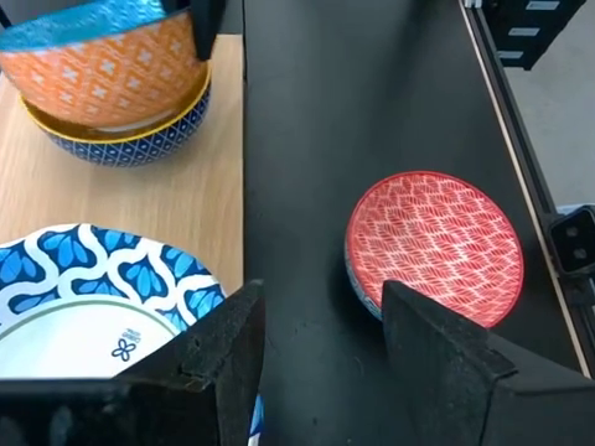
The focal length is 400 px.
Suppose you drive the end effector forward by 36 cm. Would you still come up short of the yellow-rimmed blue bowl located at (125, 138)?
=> no
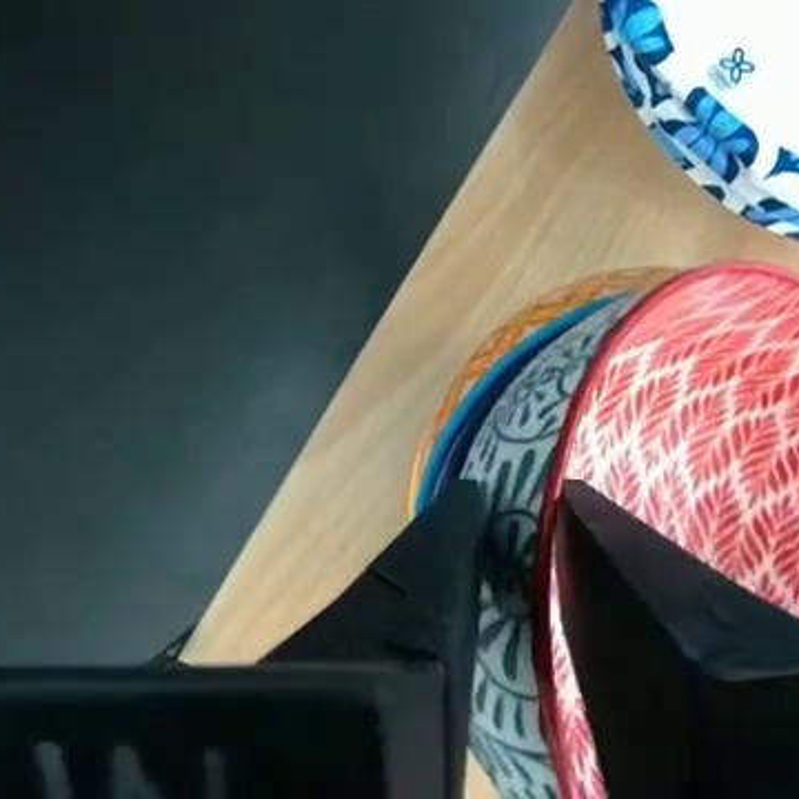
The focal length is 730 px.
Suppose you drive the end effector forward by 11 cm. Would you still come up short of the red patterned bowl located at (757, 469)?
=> no
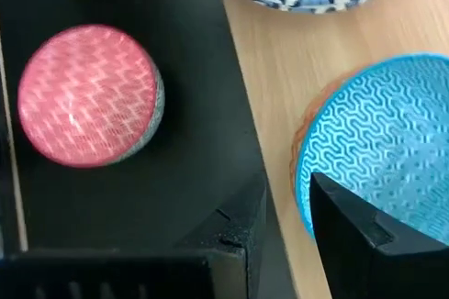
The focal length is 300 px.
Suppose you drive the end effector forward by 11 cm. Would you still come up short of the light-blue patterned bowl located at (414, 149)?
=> no
